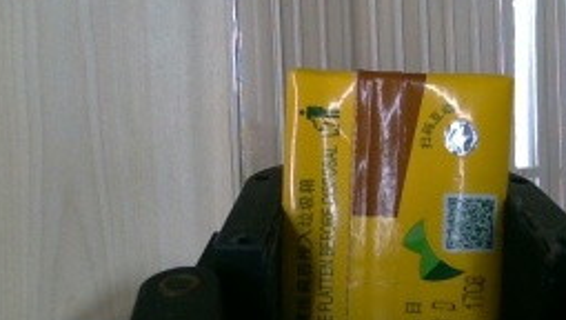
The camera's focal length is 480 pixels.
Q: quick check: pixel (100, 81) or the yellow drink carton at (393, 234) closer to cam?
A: the yellow drink carton at (393, 234)
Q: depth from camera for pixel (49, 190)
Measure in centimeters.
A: I'd estimate 21.1 cm.
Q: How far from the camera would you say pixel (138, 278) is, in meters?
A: That's 0.207 m.
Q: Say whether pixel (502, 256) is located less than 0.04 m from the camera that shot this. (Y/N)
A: N
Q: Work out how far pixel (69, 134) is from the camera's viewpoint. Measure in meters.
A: It's about 0.209 m away.
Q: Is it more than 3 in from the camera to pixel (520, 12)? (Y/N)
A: Y
